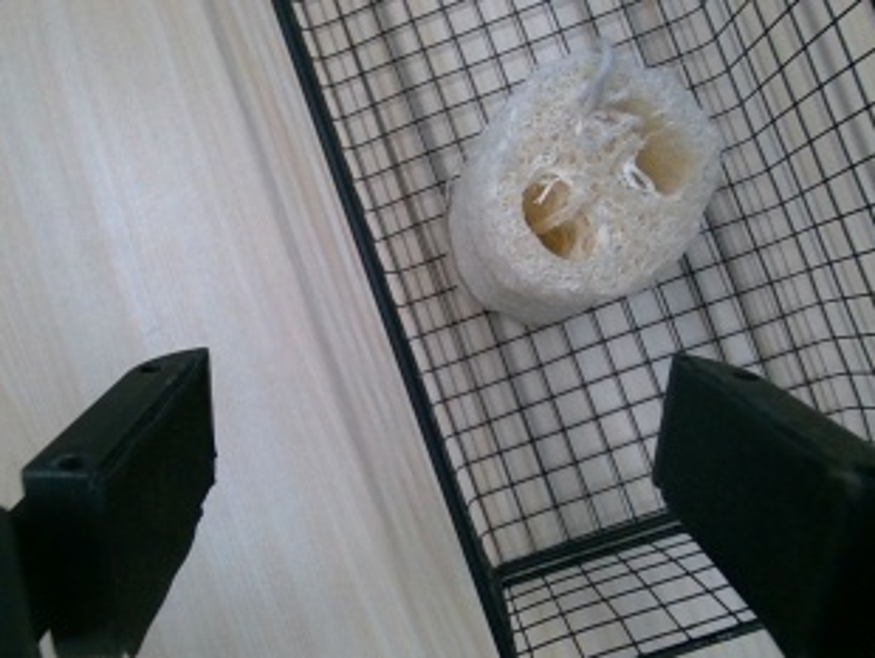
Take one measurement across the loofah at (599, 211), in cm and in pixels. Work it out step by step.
Physical size ≈ 5.8 cm
Edges: (500, 112), (658, 270)
Size in pixels = sqrt((658 - 500)^2 + (270 - 112)^2) = 223 px
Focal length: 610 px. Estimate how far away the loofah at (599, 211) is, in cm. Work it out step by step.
Distance from the camera = focal length * physical size / size in pixels = 610 * 5.8 / 223 = 15.9 cm
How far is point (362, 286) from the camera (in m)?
0.24
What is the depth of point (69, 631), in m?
0.07
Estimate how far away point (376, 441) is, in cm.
23.8
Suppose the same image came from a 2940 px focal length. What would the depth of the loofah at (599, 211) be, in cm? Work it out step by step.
Distance from the camera = focal length * physical size / size in pixels = 2940 * 5.8 / 223 = 76.5 cm
